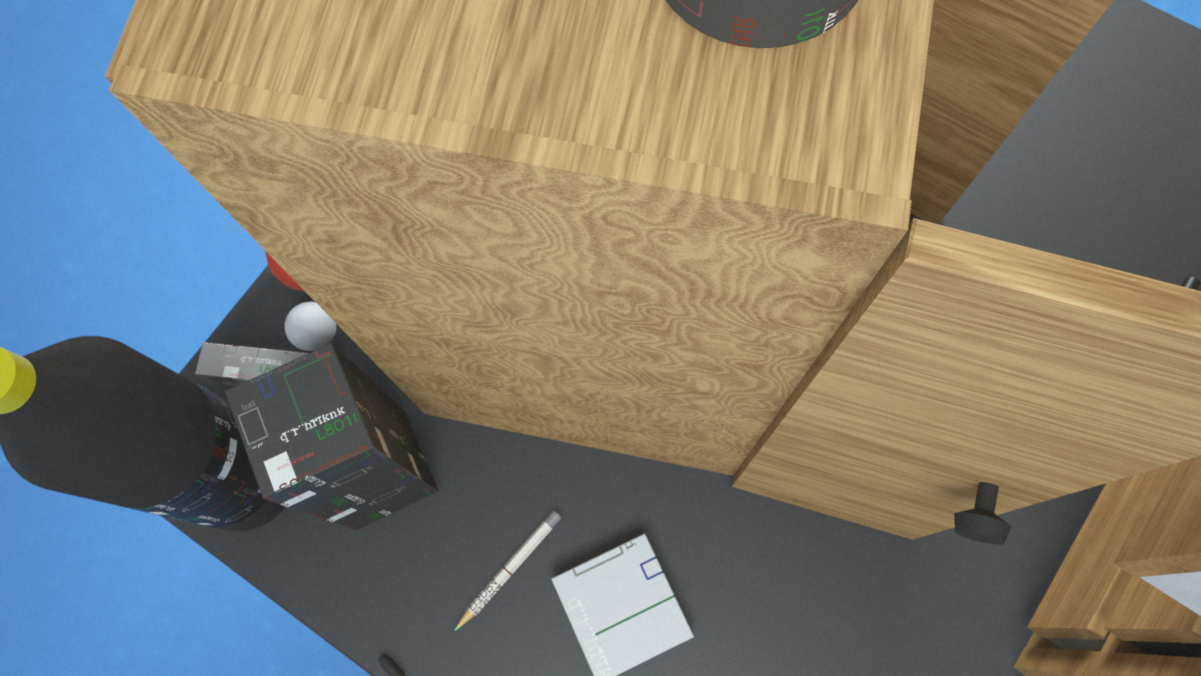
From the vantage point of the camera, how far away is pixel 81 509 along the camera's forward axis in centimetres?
156.7

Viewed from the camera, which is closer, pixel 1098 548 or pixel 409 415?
pixel 1098 548

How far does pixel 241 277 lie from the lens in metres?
1.68

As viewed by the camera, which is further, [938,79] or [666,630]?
[666,630]

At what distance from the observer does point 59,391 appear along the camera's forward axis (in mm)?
469

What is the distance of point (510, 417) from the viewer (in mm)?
685

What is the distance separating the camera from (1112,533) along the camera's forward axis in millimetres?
634

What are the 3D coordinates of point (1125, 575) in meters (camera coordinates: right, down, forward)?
(0.332, 0.150, 0.590)

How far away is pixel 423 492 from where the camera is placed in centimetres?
70.9

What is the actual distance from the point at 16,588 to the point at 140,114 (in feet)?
5.07

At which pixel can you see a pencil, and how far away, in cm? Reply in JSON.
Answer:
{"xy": [509, 567], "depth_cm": 70.3}

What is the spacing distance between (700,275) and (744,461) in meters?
0.35

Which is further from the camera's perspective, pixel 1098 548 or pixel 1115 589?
pixel 1098 548

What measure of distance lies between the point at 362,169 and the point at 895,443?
0.29m

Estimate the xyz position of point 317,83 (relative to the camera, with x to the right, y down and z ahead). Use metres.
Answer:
(-0.089, -0.080, 0.292)

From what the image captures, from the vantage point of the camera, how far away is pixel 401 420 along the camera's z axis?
0.71 meters

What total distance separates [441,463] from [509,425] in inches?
2.63

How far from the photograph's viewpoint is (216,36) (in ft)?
0.98

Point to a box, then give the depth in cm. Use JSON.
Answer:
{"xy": [622, 608], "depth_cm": 67.1}
